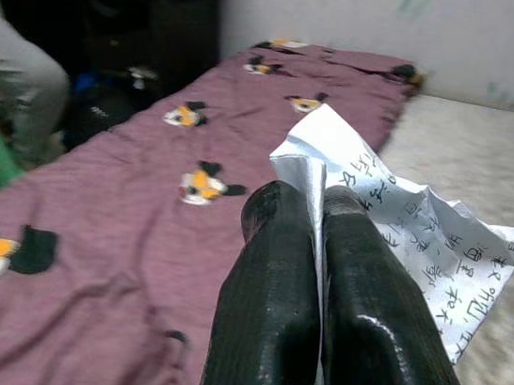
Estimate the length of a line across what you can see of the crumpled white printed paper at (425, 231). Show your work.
Real size ≈ 7.8 cm
Opposite edges: (313, 111), (493, 305)
Apparent size = sqrt((493 - 313)^2 + (305 - 111)^2) = 265 px
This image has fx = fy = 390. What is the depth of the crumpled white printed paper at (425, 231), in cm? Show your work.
Distance = focal length * real size / apparent size = 390 * 7.8 / 265 = 11.5 cm
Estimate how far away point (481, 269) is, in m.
0.115
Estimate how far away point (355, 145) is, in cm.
11.0
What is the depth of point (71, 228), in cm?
62.8
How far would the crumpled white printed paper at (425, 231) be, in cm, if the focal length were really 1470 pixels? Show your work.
Distance = focal length * real size / apparent size = 1470 * 7.8 / 265 = 43.3 cm
